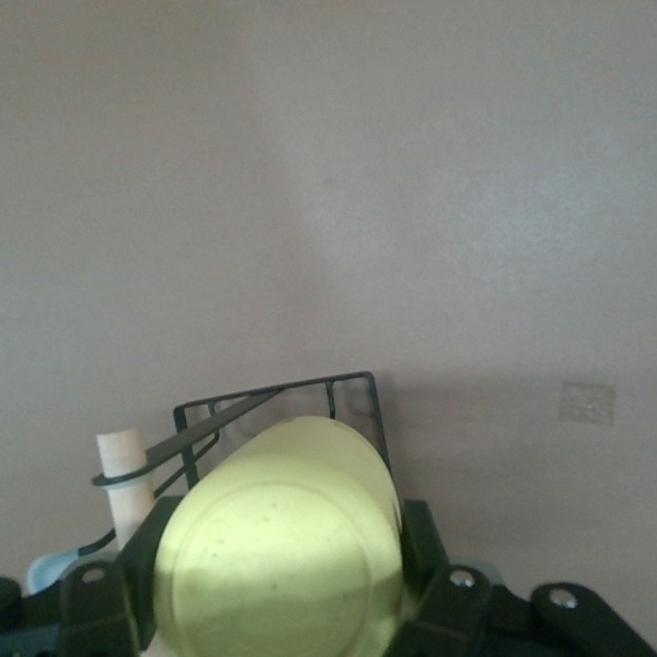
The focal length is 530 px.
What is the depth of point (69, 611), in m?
0.102
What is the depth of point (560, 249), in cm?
30.5
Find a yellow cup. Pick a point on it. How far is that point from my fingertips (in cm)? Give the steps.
Where the fingertips would meet: pixel (297, 523), depth ≈ 16.4 cm
Yellow cup: pixel (278, 561), depth ≈ 12.0 cm
Forward = object depth − fingertip depth = 12.0 − 16.4 = -4.4 cm
Right of the fingertips ≈ -0.1 cm
Down from the fingertips ≈ -0.7 cm
Straight-line distance = √(forward² + right² + down²) = √((-4.4)² + (-0.1)² + (-0.7)²) = 4.5 cm
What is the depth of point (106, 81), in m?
0.355
